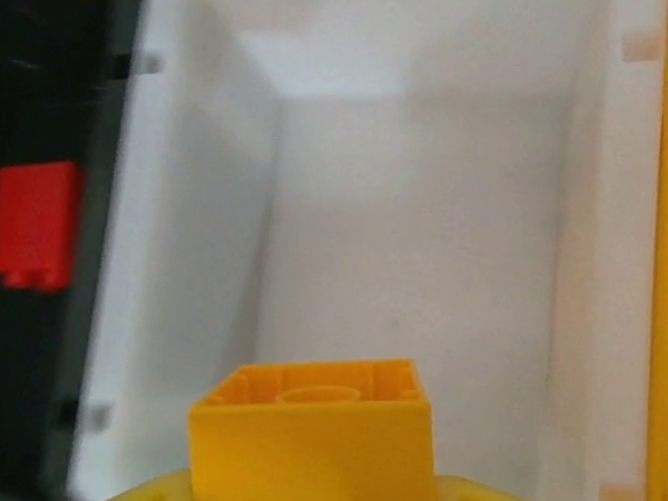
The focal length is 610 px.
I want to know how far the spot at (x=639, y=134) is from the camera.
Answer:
Roughly 122mm from the viewpoint.
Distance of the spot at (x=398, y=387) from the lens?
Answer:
Maybe 98mm.
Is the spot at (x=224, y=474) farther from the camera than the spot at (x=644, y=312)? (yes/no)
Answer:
No.
